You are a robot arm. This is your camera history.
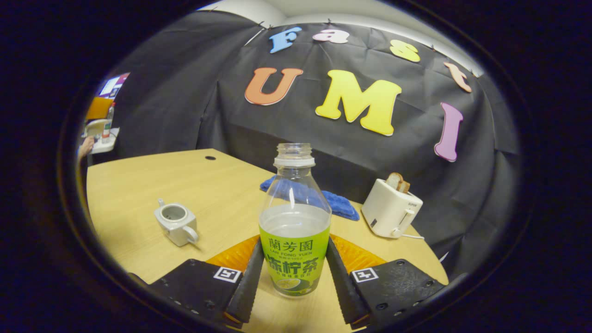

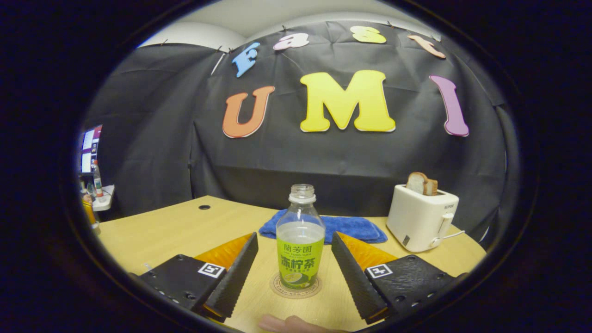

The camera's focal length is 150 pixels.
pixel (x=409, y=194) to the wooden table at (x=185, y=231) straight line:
0.651 m
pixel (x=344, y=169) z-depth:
0.496 m
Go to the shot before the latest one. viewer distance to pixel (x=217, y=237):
0.225 m
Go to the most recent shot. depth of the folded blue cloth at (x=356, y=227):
0.382 m
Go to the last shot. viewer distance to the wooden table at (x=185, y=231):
0.320 m
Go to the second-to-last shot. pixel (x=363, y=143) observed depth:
0.561 m
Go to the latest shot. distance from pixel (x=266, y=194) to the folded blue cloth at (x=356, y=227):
0.409 m
